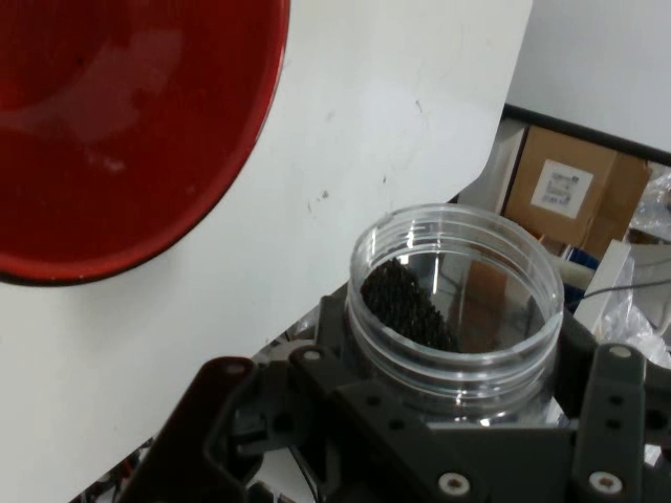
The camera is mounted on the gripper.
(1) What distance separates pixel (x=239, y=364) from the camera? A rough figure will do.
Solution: roughly 15 cm
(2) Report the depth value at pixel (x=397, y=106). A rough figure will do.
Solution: roughly 51 cm
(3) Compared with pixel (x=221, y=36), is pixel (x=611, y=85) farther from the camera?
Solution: yep
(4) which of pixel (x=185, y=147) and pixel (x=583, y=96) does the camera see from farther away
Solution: pixel (x=583, y=96)
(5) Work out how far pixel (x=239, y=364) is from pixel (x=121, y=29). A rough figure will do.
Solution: roughly 16 cm
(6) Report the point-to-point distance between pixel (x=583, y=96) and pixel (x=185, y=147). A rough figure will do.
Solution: roughly 102 cm
